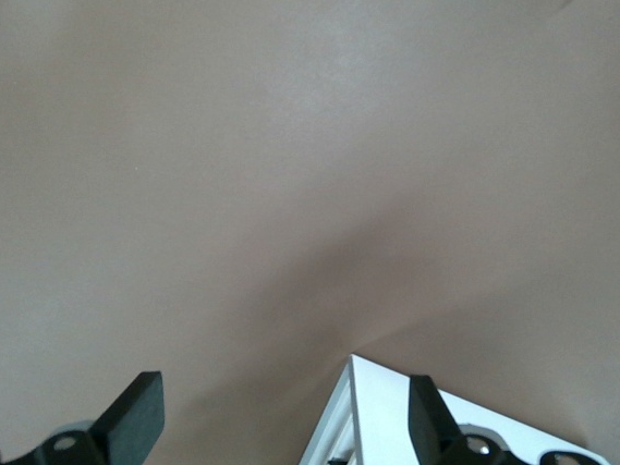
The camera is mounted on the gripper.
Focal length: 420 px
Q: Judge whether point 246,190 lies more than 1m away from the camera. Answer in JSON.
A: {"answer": false}
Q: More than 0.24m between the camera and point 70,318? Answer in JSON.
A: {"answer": true}
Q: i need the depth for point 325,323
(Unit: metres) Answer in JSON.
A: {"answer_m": 0.508}
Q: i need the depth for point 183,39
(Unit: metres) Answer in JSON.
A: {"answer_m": 0.443}
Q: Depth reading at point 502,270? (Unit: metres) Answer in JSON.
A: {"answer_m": 0.483}
